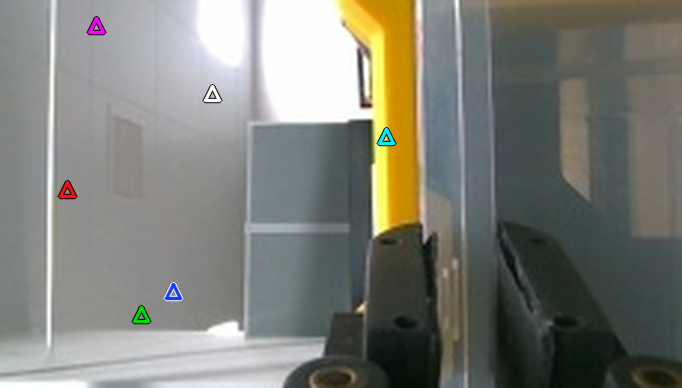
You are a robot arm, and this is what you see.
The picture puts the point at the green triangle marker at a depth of 266 cm.
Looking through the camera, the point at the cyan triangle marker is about 13 cm away.
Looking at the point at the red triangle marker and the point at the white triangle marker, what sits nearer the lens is the point at the red triangle marker.
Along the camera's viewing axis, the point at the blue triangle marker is 288 cm out.
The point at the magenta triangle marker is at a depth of 258 cm.
